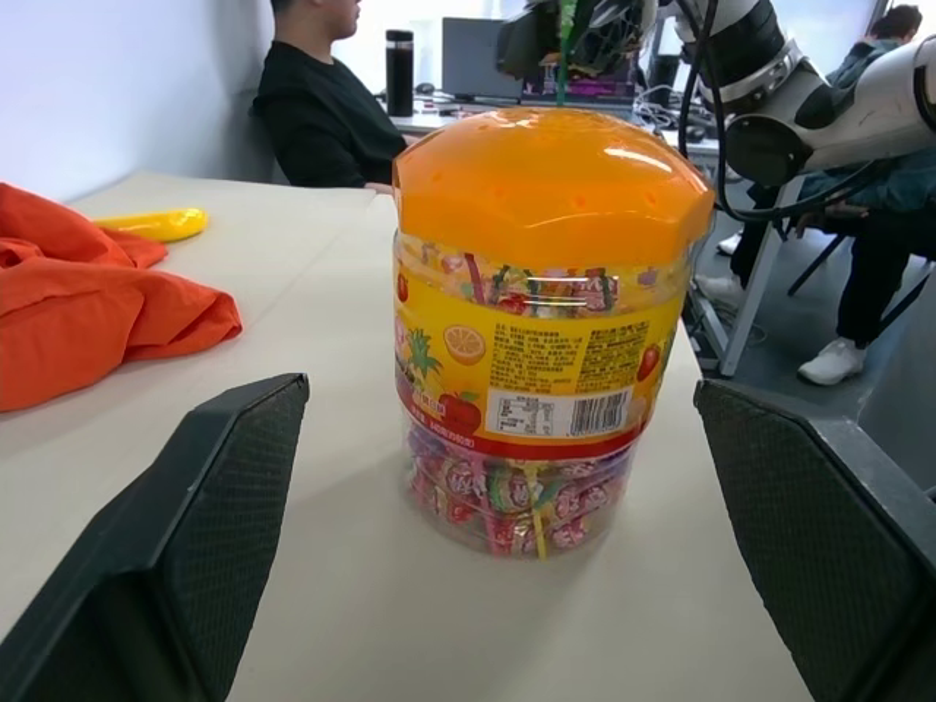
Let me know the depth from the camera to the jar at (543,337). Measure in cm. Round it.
Roughly 21 cm from the viewpoint.
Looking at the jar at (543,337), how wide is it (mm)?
115 mm wide.
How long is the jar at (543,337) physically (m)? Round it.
around 0.20 m
